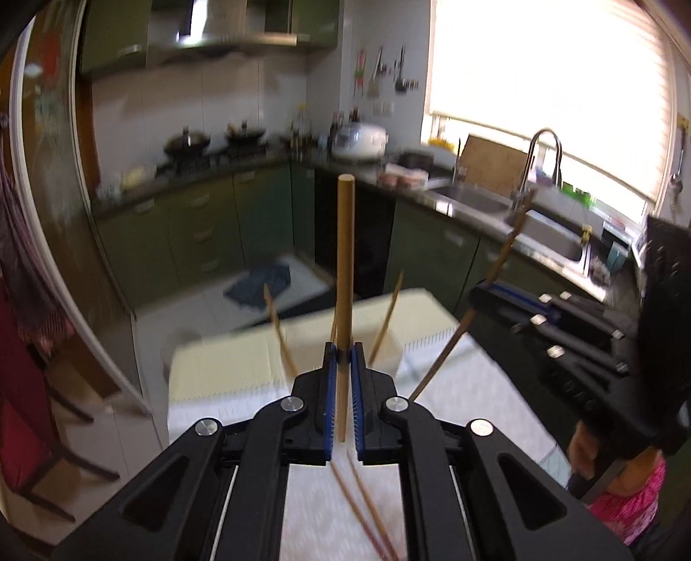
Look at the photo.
distance from camera to the point at (464,238) ... 902mm
the point at (126,343) observed depth ... 1088mm
depth order the point at (141,110) vs the point at (486,405) - farther ... the point at (141,110)
viewer distance to the point at (264,372) ... 451mm
shallower of the point at (462,406) and the point at (265,200) ... the point at (462,406)
